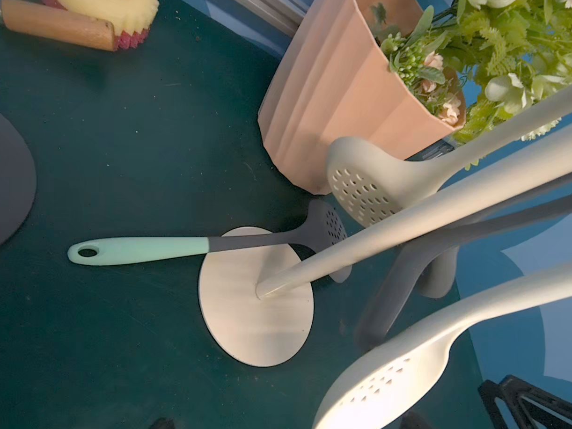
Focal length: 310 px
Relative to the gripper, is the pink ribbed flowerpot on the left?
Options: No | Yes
No
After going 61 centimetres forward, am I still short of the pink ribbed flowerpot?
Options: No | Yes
No
